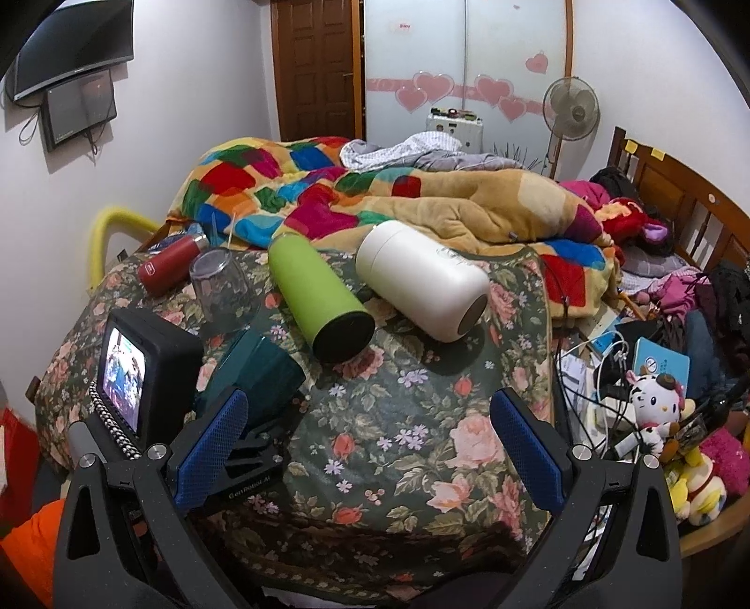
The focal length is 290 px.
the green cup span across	2.3 inches
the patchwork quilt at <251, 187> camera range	29.3 inches
